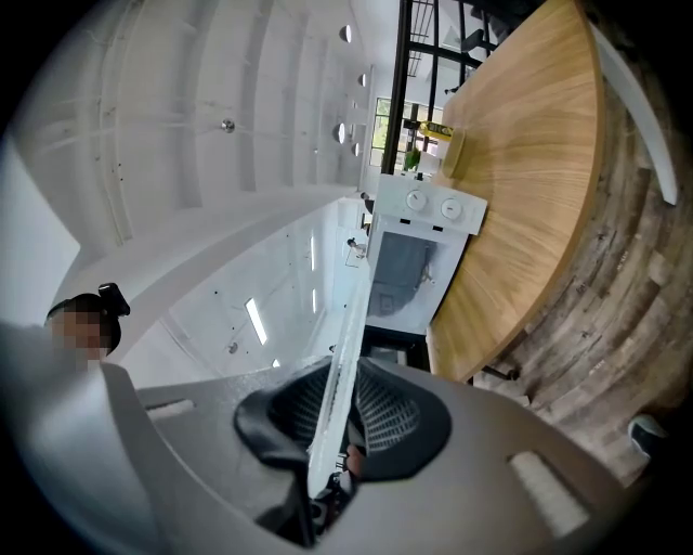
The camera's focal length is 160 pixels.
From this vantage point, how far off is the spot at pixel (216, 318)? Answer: Roughly 248.2 centimeters.
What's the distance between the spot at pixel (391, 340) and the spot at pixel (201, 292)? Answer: Roughly 309.0 centimeters.
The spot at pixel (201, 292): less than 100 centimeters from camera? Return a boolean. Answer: False
